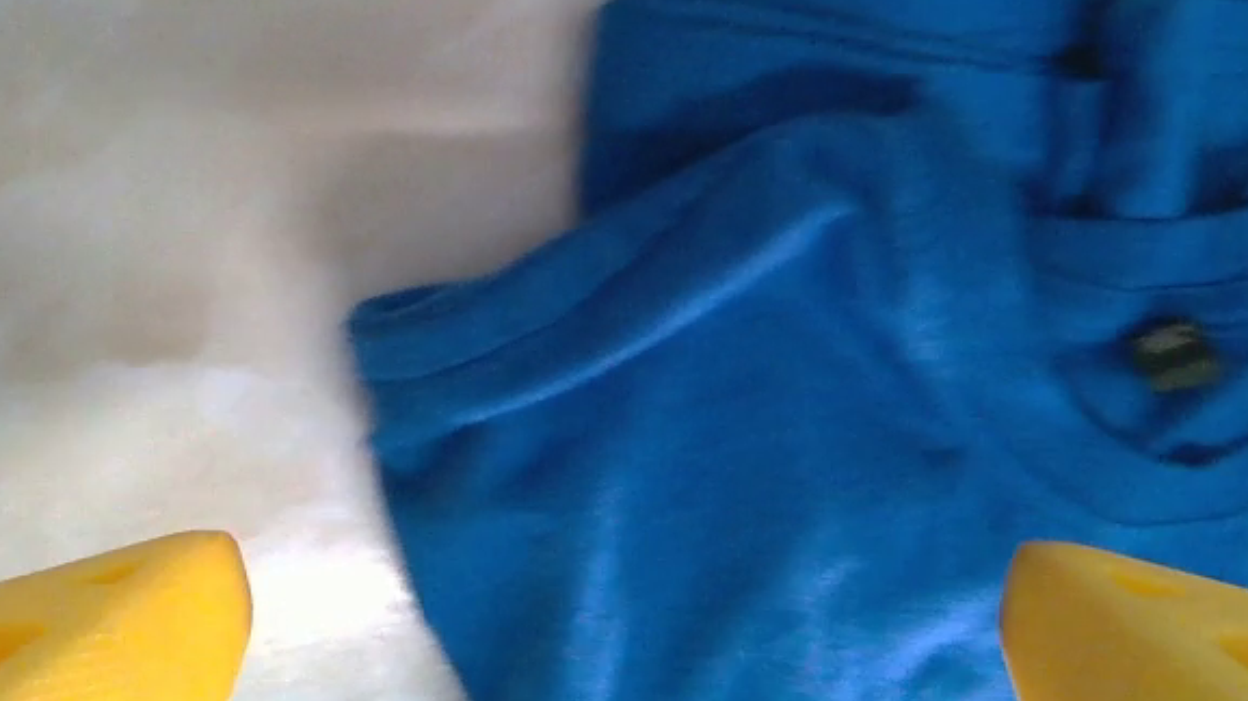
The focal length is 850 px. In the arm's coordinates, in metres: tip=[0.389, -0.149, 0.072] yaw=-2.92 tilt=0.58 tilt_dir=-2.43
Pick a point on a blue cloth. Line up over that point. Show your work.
Blue cloth: pixel (805, 459)
Spot straight below the gripper: (497, 461)
Offset right in the picture ≈ 0.056 m
Offset up in the picture ≈ -0.010 m
Picture right, in the arm's axes = (cos(yaw), sin(yaw)) = (cos(-2.92), sin(-2.92)) = (-0.976, -0.220)
Picture up, in the arm's axes = (-sin(yaw), cos(yaw)) = (0.220, -0.976)
Move = offset right · picture right + offset up · picture up = 0.056 · (-0.976, -0.220) + (-0.010) · (0.220, -0.976) = (-0.057, -0.003) m
Target = tip + move = (0.389, -0.149) + (-0.057, -0.003) = (0.332, -0.152) m
Length of the move = √((-0.057)² + (-0.003)²) = 0.057 m
Lined up before the move (within 0.02 m)? 0.057 ≥ 0.02, so no
